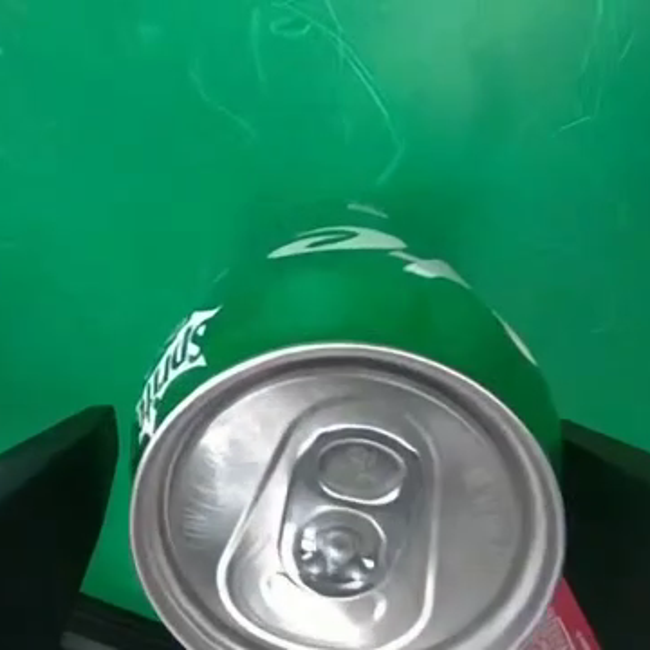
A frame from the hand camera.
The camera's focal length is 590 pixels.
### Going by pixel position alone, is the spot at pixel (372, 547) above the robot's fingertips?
No

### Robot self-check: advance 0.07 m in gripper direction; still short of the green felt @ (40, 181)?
Yes

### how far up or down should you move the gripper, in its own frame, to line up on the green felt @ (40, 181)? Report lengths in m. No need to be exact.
up: 0.04

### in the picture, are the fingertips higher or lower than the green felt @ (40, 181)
Lower

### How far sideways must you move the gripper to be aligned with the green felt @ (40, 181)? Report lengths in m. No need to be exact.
left: 0.08

